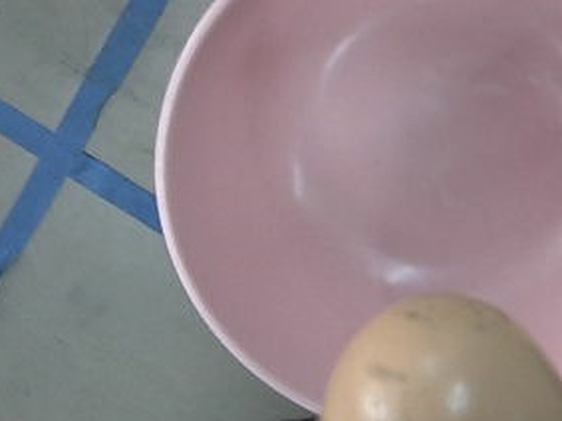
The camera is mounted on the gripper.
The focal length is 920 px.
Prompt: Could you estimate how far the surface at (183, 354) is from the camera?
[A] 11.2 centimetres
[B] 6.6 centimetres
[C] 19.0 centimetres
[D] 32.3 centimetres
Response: D

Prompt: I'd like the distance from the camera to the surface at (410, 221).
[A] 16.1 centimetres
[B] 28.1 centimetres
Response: B

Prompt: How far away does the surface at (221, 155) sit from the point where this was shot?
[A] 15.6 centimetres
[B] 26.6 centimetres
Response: B

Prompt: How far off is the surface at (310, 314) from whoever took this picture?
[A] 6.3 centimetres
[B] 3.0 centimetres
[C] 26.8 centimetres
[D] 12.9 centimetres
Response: C

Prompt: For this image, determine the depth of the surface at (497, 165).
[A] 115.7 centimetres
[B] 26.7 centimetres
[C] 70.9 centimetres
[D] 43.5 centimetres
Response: B

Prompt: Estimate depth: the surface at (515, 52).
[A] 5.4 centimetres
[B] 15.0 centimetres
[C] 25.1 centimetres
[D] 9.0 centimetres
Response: C

